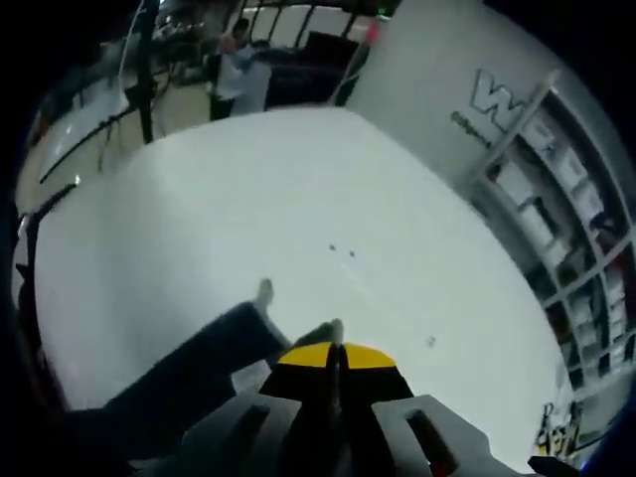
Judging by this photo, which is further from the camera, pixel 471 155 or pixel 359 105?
pixel 359 105

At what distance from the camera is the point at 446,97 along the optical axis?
156.2 cm

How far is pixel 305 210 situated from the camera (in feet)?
1.16

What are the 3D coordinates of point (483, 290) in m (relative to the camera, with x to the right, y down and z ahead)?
(0.381, 0.108, 0.415)

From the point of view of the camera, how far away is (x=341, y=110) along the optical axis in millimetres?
732

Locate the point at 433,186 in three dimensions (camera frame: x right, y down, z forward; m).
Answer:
(0.337, -0.197, 0.606)

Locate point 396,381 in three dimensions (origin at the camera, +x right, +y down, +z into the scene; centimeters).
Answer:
(2.8, 5.6, 7.2)

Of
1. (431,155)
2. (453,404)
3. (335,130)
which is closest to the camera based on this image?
(453,404)

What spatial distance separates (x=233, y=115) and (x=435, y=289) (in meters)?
2.46

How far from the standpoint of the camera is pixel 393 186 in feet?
1.65

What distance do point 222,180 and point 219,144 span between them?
0.13m

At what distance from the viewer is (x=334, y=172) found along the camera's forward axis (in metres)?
0.45

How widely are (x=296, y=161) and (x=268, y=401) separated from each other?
44.3 centimetres

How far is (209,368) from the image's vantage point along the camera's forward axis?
0.17m

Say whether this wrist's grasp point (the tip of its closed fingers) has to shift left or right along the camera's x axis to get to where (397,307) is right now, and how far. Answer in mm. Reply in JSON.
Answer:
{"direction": "right", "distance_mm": 93}

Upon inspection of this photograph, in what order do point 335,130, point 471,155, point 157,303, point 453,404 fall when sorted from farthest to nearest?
point 471,155
point 335,130
point 453,404
point 157,303

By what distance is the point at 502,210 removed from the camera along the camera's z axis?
5.647 ft

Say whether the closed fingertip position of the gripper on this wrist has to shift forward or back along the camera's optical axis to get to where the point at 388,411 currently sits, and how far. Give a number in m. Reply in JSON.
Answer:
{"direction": "back", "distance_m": 0.076}

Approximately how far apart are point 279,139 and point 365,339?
0.46 metres

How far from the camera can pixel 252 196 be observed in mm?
332

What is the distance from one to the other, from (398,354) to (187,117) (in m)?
2.60

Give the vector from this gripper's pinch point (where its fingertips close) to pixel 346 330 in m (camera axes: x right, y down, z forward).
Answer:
(0.011, 0.054, 0.135)

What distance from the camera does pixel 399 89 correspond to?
5.860 feet

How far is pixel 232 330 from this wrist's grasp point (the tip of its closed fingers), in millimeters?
152

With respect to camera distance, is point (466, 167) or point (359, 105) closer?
point (466, 167)

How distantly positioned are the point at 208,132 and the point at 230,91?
1930 millimetres

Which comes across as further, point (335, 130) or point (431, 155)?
point (431, 155)
